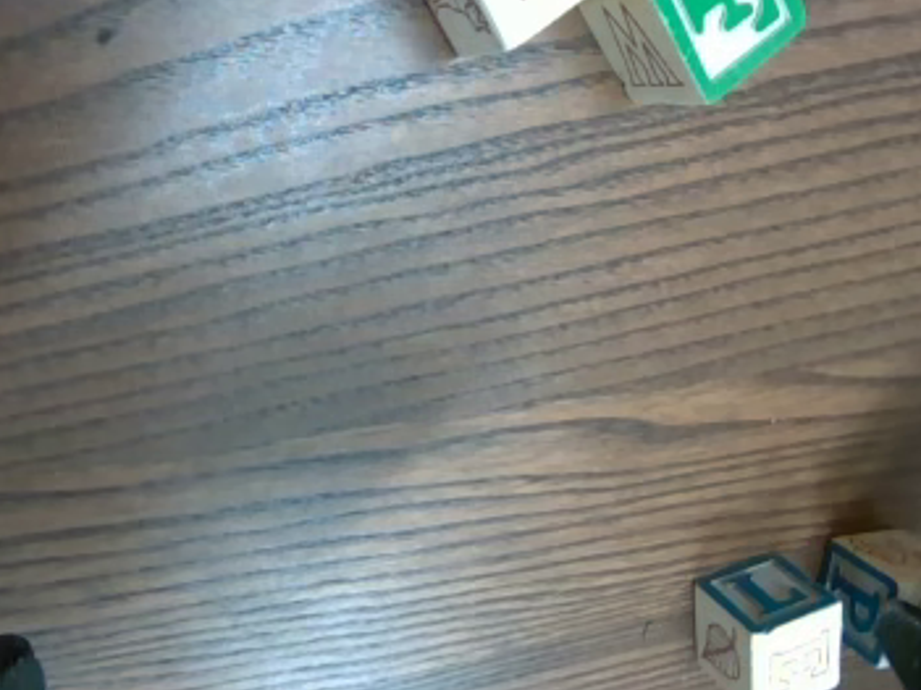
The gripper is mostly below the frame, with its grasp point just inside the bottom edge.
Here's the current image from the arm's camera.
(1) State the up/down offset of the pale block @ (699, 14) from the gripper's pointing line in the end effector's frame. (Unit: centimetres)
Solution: Go 6.4 cm up.
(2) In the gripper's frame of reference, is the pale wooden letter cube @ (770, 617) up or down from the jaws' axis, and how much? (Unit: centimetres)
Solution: The gripper should go 8.8 cm down.
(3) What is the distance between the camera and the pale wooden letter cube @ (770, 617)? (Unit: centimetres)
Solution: 23.4 cm, roughly.
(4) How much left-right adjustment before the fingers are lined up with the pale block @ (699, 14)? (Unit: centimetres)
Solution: Close to 4.5 cm right.
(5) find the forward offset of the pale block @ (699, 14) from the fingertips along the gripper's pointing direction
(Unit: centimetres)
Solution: It's 11.3 cm.
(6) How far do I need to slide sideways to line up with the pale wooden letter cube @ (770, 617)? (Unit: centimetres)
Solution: About 8.1 cm right.
